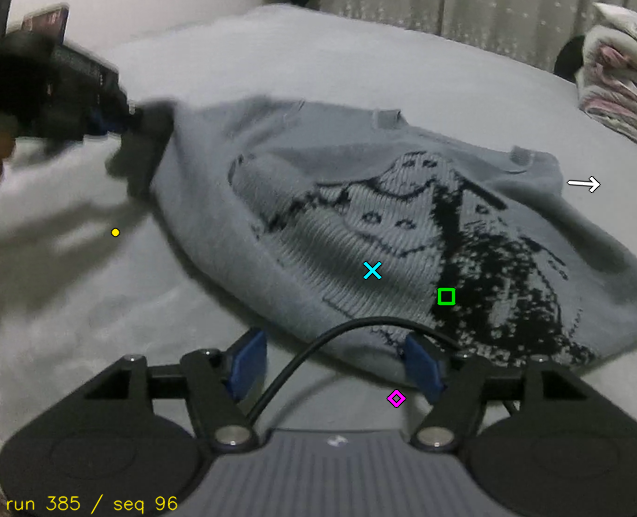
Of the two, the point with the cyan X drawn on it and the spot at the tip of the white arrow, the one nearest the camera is the point with the cyan X drawn on it.
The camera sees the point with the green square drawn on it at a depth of 16.0 centimetres.
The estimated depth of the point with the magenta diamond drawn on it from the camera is 14.9 centimetres.
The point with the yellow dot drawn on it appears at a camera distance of 22.2 centimetres.
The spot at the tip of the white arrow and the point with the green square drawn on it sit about 35.8 centimetres from each other.
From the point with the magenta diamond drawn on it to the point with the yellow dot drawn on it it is 21.5 centimetres.
